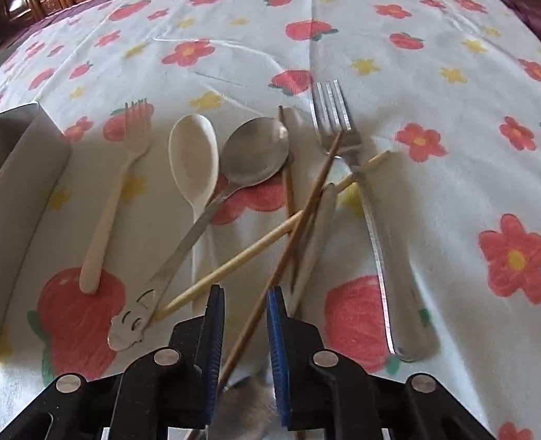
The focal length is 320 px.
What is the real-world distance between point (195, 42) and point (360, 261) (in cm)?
28.8

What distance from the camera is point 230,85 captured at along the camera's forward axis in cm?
25.1

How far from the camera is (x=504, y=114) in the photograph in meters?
0.202

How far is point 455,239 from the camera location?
15.9 cm

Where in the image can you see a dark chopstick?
[274, 279]

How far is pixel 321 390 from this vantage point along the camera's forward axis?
0.233 ft

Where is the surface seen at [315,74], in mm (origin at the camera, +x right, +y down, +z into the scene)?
(39, -120, 245)

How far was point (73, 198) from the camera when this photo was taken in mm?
213

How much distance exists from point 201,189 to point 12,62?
667 mm

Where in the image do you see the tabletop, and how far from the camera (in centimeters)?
(455, 102), 21.3 centimeters

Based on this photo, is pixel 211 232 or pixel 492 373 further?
pixel 211 232

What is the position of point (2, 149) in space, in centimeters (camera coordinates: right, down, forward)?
(-28.6, -7.7, 24.8)

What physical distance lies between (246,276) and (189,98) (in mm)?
165

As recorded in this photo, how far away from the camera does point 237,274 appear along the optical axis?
0.167 m

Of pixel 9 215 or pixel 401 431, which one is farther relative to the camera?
pixel 9 215

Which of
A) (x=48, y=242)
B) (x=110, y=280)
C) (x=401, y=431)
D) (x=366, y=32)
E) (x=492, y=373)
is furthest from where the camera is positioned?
(x=366, y=32)

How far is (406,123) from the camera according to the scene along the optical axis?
206mm

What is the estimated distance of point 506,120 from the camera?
19.9cm

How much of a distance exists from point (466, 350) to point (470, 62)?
261mm
